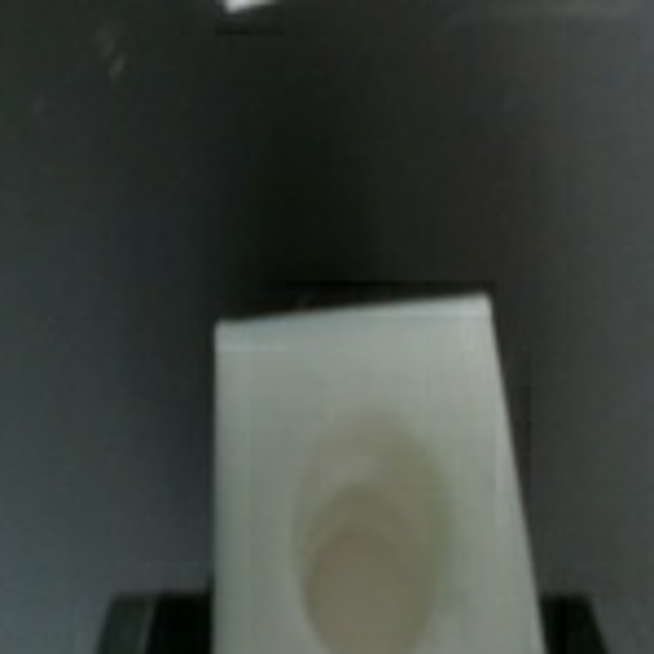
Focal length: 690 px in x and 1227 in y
1. Where along the depth axis is the point at (612, 129), counting from the camera? Round it. Tell me briefly.
Looks like 4 inches.
2. Give me the depth of the point at (186, 72). Round it. Tell me briefly.
4 inches, roughly.
3. How much distance separates the camera from the point at (54, 621)? Round it. Tell me briefly.
Roughly 4 inches from the viewpoint.
